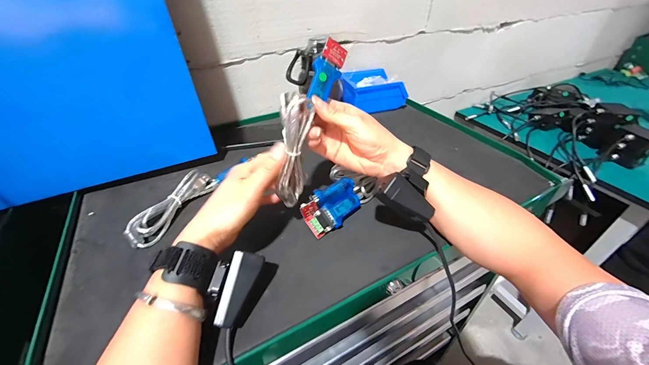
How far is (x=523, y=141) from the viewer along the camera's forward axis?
820 millimetres

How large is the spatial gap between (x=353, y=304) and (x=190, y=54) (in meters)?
0.51

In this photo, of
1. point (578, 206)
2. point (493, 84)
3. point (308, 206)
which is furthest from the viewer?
point (493, 84)

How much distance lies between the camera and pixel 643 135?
2.327 ft

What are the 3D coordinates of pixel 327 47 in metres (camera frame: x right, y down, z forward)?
(0.004, -0.162, 0.329)

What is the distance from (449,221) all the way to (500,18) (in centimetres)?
87.3

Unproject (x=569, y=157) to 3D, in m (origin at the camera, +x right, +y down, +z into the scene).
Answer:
(0.642, -0.065, 0.715)

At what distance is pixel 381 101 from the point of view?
25.53 inches

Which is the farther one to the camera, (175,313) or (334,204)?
(334,204)

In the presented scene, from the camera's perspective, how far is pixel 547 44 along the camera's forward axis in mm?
1040

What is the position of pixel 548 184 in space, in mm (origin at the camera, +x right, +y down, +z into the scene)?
(359, 3, 438)

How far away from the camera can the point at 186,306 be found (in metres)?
0.23

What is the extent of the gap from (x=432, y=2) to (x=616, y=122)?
0.59 meters

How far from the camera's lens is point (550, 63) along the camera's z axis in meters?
1.10

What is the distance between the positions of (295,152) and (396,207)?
0.436 ft

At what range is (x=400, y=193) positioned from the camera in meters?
0.30

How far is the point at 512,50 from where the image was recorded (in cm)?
95.0

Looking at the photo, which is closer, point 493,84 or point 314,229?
point 314,229

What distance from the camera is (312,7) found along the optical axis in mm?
573

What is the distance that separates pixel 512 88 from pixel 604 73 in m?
0.59

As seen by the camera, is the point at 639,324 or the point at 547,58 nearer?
the point at 639,324

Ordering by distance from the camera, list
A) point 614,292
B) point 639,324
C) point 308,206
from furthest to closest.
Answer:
point 308,206, point 614,292, point 639,324

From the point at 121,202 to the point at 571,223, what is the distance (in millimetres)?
1024
